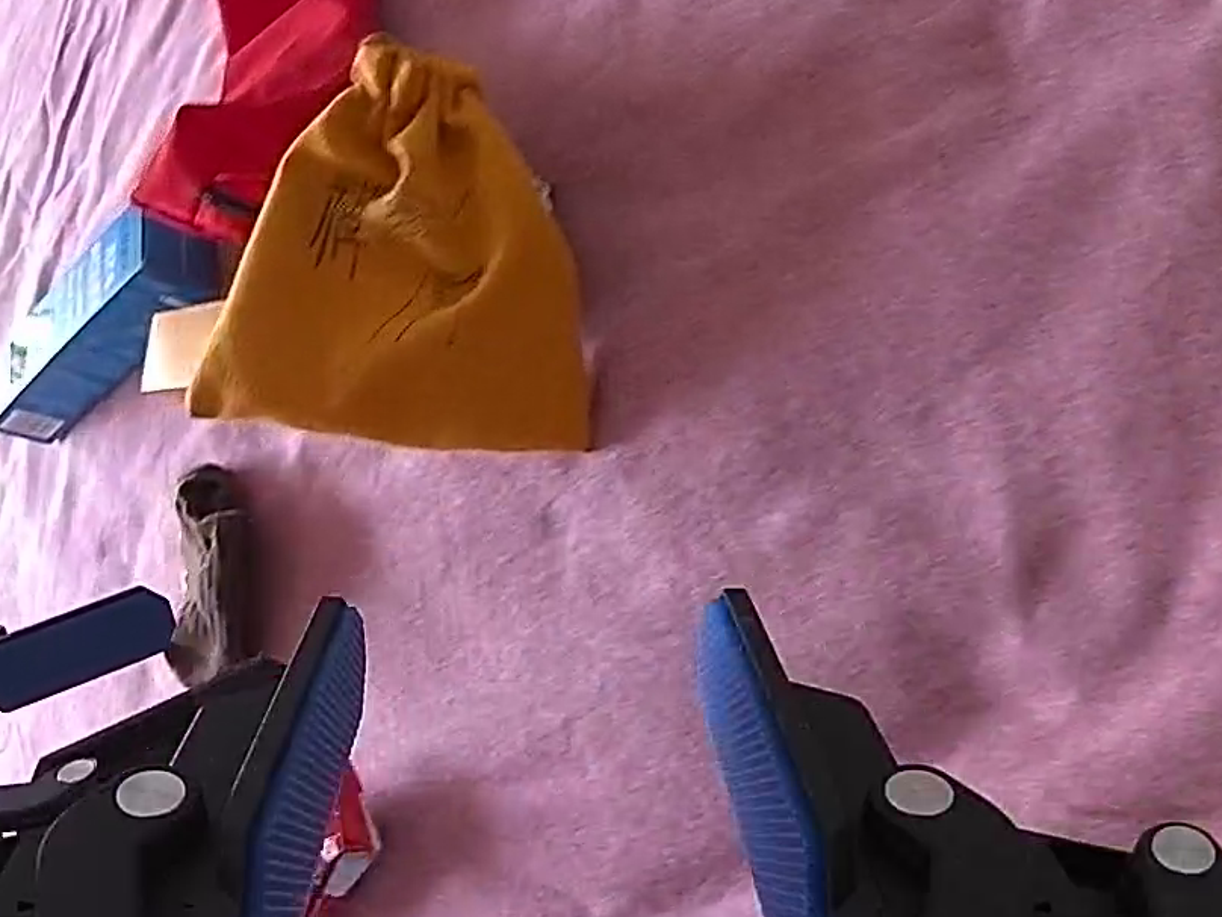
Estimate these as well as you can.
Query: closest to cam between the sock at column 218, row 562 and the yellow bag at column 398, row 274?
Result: The yellow bag
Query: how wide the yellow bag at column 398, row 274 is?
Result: 10.6 centimeters
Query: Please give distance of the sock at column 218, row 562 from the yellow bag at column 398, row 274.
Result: 14.7 centimeters
